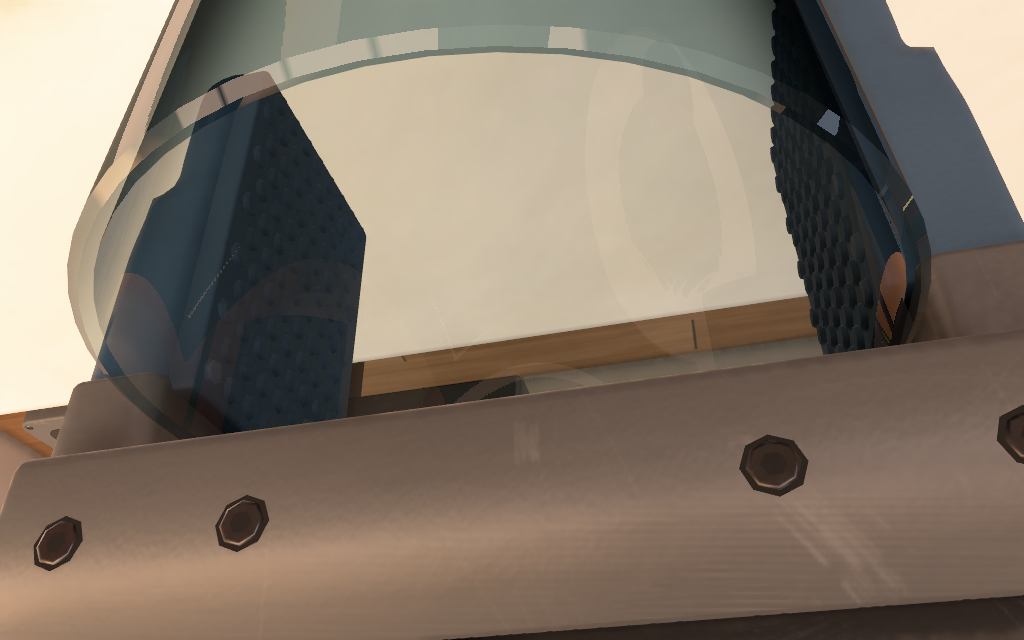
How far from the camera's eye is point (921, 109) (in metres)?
0.09

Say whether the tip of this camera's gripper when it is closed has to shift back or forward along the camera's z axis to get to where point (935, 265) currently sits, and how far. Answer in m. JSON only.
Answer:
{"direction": "back", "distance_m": 0.054}

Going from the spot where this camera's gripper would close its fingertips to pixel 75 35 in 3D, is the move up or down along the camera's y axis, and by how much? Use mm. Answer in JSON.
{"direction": "up", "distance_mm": 70}

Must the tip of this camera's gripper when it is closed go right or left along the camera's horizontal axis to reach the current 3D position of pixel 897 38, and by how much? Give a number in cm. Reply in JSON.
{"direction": "right", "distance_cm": 3.9}

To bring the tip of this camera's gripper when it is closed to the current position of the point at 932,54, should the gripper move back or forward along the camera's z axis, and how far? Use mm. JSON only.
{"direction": "back", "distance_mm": 38}

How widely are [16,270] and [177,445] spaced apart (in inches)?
15.34

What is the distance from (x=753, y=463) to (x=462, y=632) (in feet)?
0.08

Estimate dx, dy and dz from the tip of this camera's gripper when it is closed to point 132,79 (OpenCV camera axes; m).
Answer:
(-0.145, -0.059, 0.184)

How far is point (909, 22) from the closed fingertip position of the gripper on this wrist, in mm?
229

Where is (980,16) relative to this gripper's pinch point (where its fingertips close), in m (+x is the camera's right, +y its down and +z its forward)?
(0.161, -0.076, 0.167)

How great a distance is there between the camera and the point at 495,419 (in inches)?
2.75

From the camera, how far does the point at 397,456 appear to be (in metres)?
0.07

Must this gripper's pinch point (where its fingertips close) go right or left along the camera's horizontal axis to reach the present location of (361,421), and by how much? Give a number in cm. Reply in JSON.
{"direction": "left", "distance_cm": 1.7}

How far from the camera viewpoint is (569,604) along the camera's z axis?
6.0 centimetres

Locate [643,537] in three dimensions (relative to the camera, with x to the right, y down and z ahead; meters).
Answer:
(0.010, 0.016, 0.061)

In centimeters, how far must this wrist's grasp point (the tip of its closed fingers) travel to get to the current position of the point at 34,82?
26.5

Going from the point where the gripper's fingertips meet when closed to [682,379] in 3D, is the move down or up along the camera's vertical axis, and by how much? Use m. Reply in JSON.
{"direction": "down", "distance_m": 0.036}

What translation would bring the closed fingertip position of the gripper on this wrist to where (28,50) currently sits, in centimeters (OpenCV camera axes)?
(-17.7, -6.6, 17.3)

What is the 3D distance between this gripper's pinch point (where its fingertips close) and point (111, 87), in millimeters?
249
